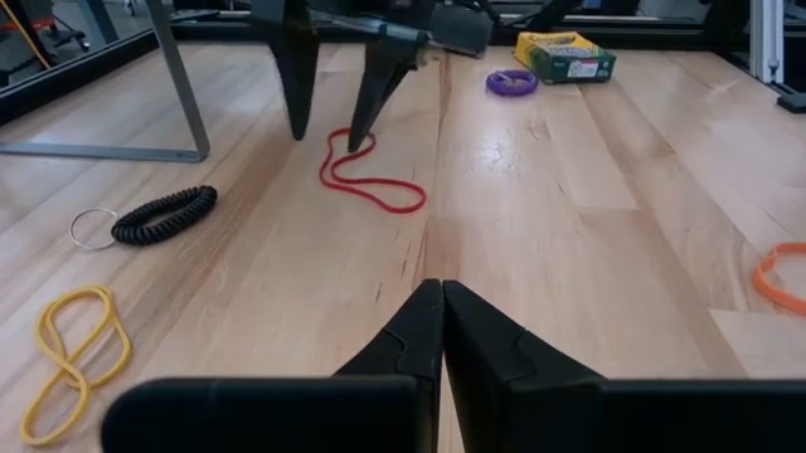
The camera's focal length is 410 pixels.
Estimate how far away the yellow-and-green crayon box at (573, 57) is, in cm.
43.9
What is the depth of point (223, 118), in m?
0.368
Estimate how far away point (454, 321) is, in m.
0.084
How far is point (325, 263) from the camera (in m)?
0.222
